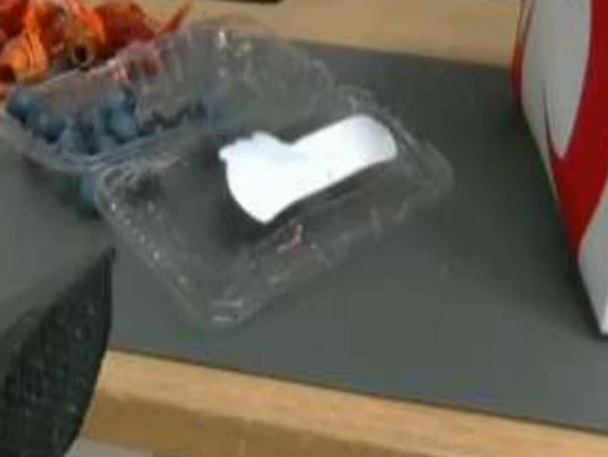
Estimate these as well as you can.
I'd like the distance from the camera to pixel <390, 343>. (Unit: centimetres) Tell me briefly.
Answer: The range from the camera to pixel <390, 343> is 33.1 centimeters.
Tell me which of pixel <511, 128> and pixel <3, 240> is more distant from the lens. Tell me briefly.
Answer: Between pixel <511, 128> and pixel <3, 240>, the greater distance from the camera belongs to pixel <511, 128>.
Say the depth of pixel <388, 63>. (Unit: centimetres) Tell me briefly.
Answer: The distance between the lens and pixel <388, 63> is 64.5 centimeters.
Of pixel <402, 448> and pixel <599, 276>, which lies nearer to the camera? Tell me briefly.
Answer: Checking pixel <402, 448> against pixel <599, 276>, the one with less depth is pixel <402, 448>.
